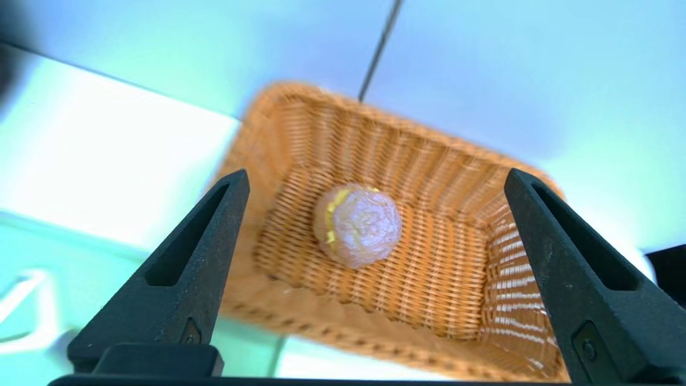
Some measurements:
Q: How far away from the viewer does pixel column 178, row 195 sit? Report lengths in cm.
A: 32.7 cm from the camera.
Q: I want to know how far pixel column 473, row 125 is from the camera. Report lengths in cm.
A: 30.5 cm, roughly.
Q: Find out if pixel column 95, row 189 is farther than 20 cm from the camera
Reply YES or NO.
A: YES
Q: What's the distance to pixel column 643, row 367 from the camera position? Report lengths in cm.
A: Its depth is about 6.1 cm.
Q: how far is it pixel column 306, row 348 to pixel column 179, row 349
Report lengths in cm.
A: I'd say 26.0 cm.
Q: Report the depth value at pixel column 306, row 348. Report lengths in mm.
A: Pixel column 306, row 348 sits about 296 mm away.
